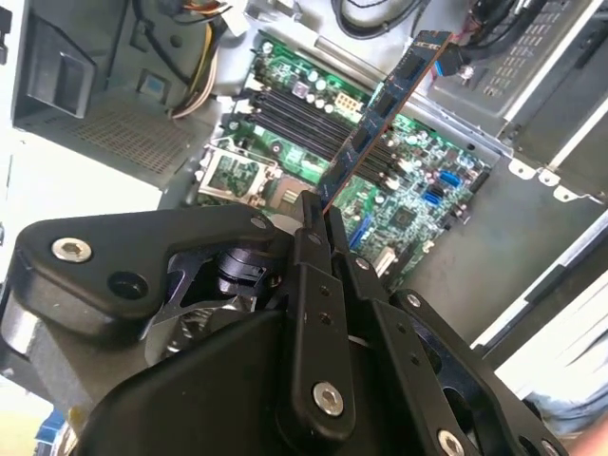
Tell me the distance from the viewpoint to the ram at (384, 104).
about 5.9 inches
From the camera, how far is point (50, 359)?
about 2.5 inches
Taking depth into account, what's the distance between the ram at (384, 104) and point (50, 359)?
about 5.3 inches
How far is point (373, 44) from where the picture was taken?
about 12.6 inches
